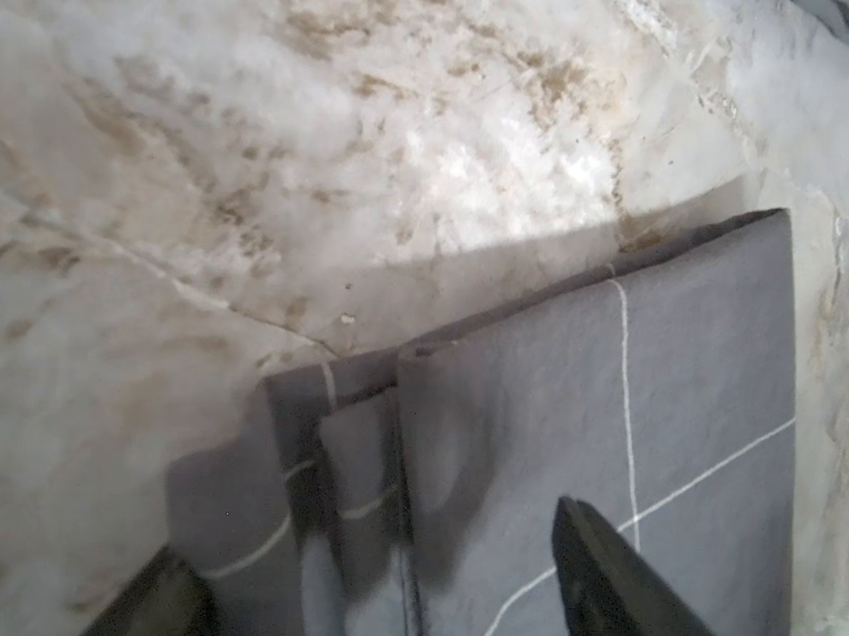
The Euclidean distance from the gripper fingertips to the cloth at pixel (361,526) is 0.3 in.
